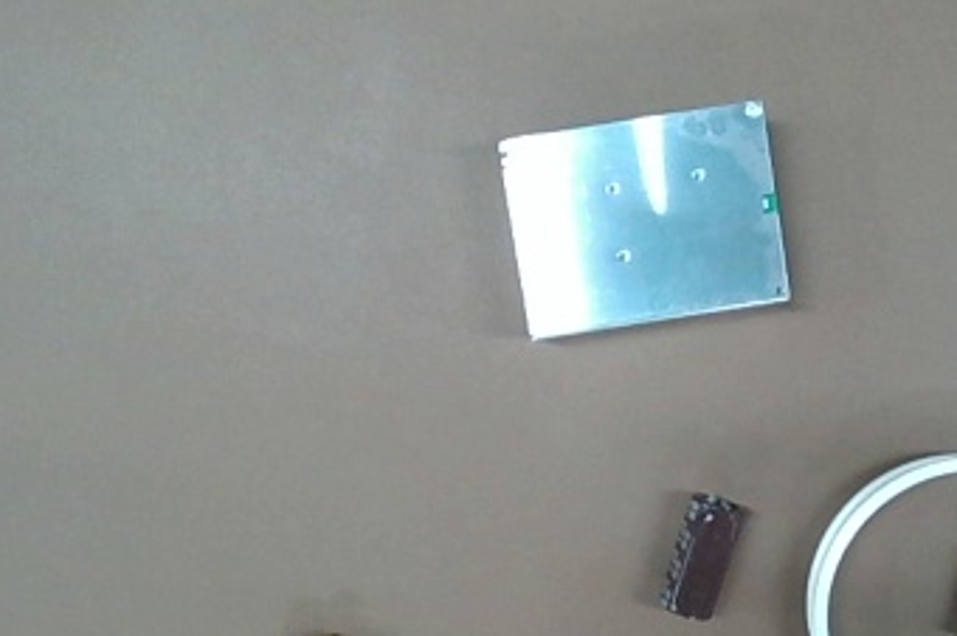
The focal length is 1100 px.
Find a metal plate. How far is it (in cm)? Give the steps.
Location: (643, 220)
Edge pixels: (516, 239), (774, 200)
Size in pixels = sqrt((774 - 516)^2 + (239 - 200)^2) = 261 px
Actual size ≈ 12.8 cm
Distance from the camera = focal length * actual size / size in pixels = 1100 * 12.8 / 261 = 53.9 cm
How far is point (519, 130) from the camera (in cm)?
56.8
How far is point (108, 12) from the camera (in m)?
0.56
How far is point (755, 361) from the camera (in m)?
0.58
